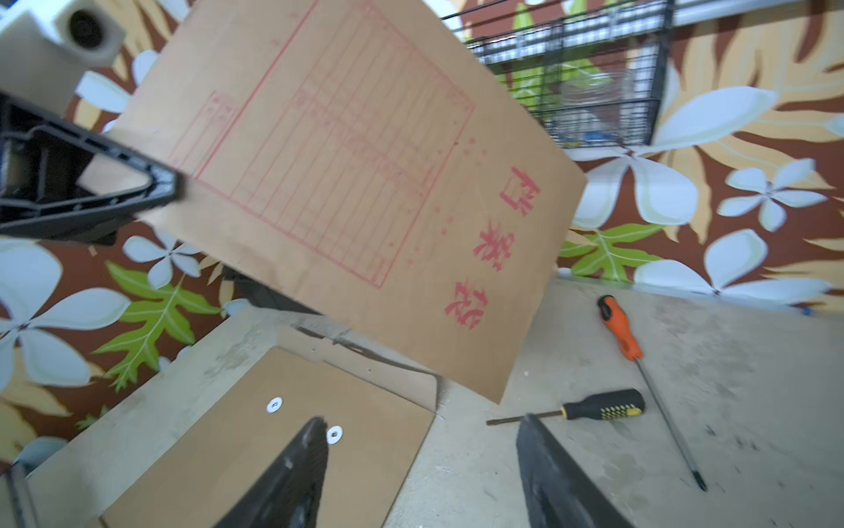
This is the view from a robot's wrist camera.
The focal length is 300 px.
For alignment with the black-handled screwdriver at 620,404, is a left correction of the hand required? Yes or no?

no

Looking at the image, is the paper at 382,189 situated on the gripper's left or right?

My answer: left.

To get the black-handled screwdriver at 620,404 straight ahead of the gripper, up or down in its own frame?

It's down.

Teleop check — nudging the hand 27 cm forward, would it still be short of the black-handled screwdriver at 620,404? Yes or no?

no

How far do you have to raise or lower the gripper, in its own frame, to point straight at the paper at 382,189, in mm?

Move 36 mm up.

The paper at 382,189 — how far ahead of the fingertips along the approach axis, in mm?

Roughly 152 mm.

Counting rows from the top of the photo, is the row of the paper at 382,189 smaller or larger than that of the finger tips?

The row number is smaller for the paper at 382,189.

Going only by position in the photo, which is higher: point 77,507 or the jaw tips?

The jaw tips are higher in the photo.

